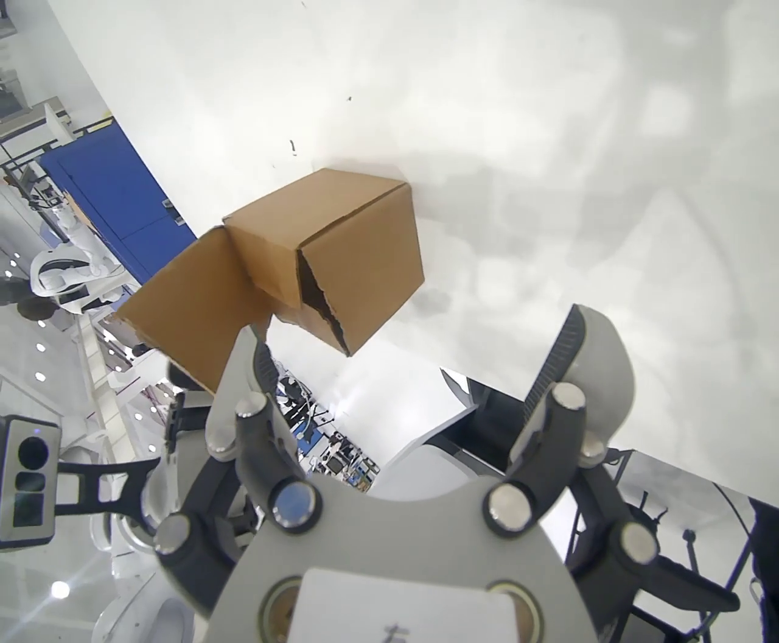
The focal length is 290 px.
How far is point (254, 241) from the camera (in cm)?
14.7
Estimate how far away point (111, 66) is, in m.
0.32
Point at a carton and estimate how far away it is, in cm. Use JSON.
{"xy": [341, 256], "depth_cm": 14.6}
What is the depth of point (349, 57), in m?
0.14
